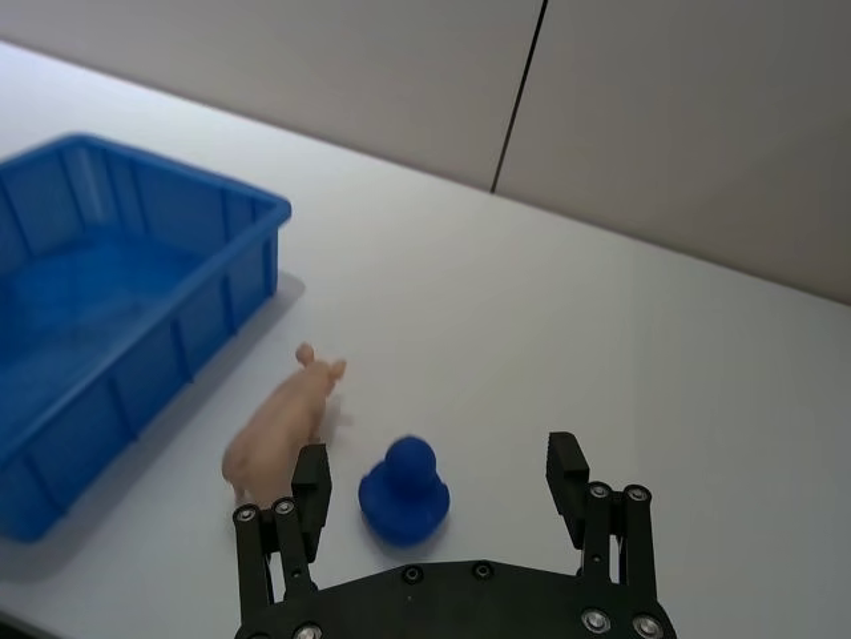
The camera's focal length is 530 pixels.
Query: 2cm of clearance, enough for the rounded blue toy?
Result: no
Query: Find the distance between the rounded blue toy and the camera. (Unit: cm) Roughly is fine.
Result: 26cm
